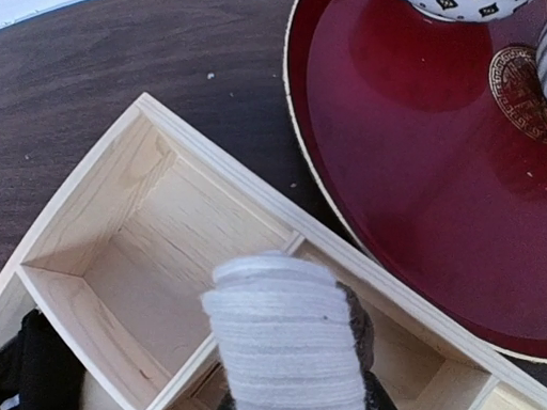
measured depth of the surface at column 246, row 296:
66 mm.
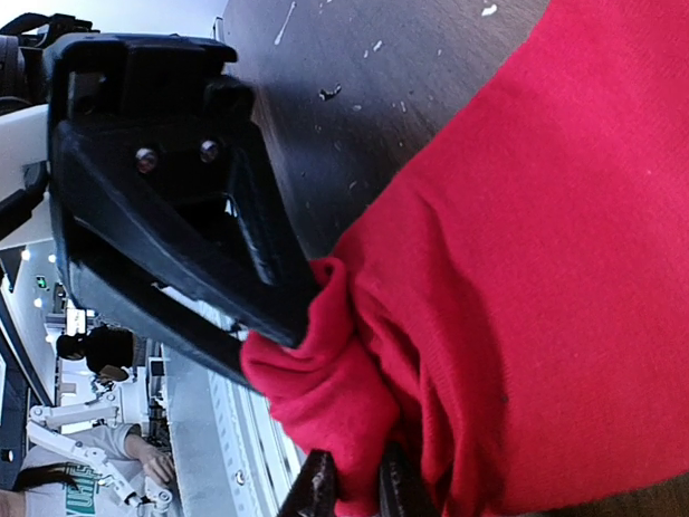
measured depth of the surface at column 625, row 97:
50 mm.
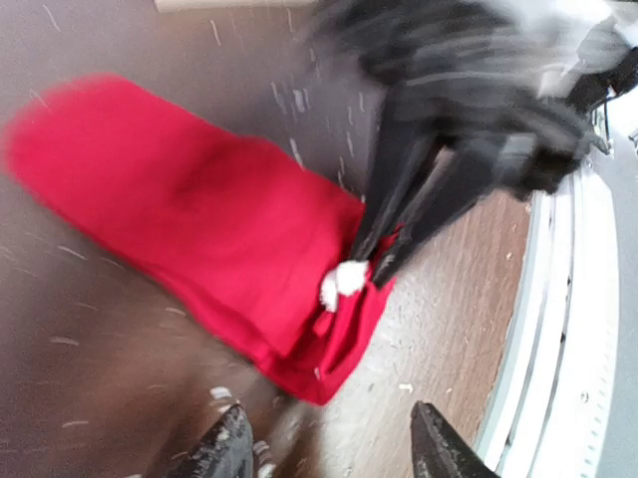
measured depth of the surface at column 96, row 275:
122 mm.
